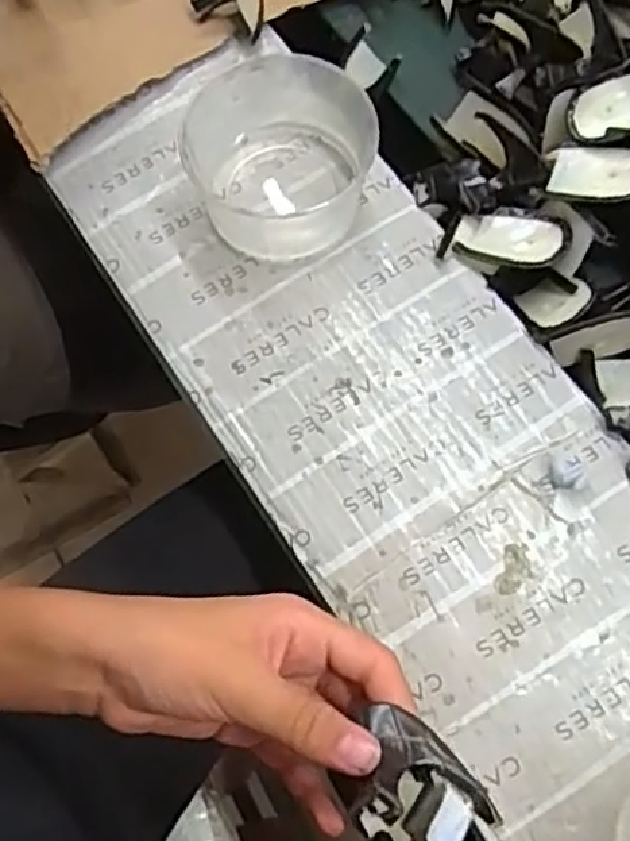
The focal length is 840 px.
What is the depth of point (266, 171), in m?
0.505
